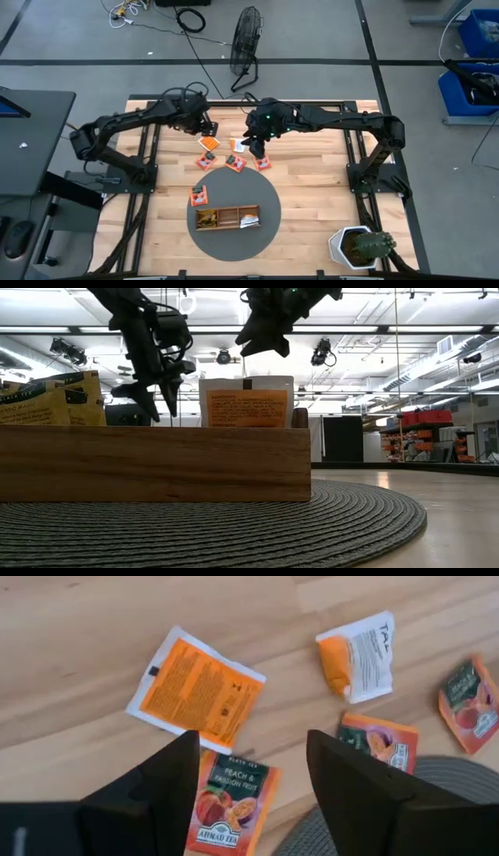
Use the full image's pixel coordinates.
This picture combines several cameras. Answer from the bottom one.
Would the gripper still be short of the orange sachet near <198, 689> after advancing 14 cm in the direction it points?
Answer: nope
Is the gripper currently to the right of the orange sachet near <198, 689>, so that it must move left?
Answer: yep
